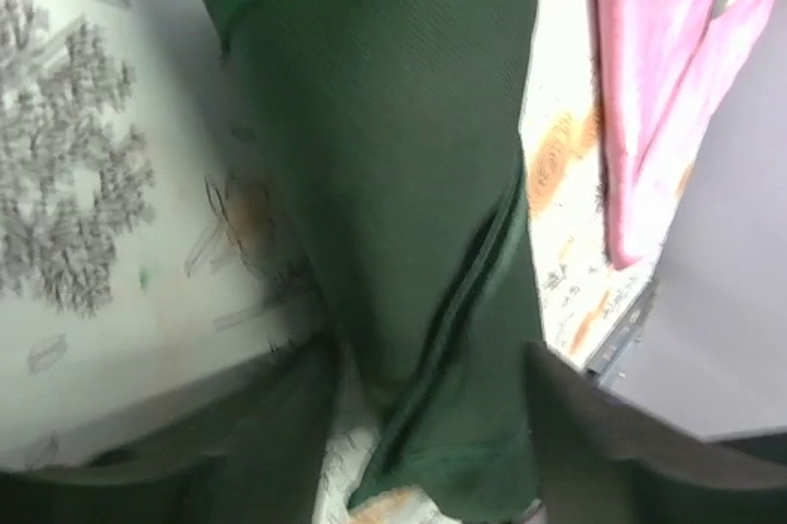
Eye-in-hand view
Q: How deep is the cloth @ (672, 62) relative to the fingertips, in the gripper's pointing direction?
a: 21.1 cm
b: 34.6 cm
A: a
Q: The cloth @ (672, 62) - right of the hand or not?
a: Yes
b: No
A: a
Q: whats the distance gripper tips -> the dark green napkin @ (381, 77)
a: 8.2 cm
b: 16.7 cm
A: a
